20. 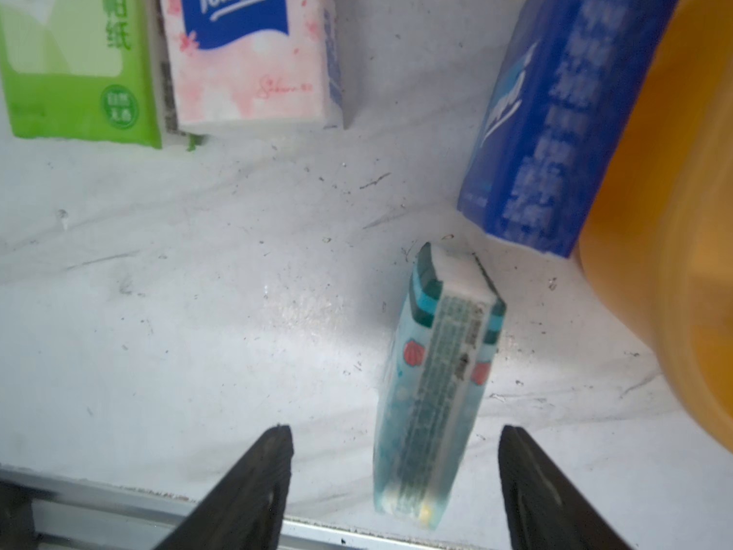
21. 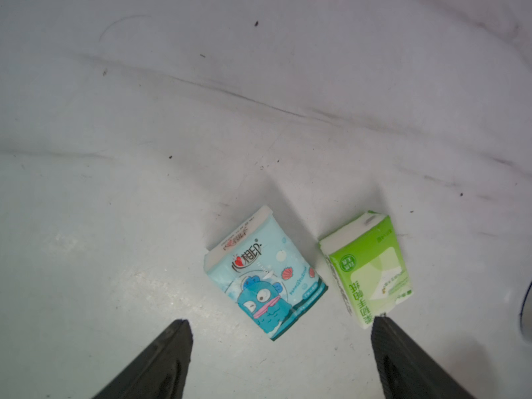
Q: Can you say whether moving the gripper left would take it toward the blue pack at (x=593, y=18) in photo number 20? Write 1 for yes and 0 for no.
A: 0
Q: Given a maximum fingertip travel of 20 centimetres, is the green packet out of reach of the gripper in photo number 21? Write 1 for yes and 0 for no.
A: 0
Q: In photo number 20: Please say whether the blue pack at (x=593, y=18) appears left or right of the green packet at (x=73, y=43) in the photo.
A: right
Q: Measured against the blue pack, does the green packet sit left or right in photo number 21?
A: right
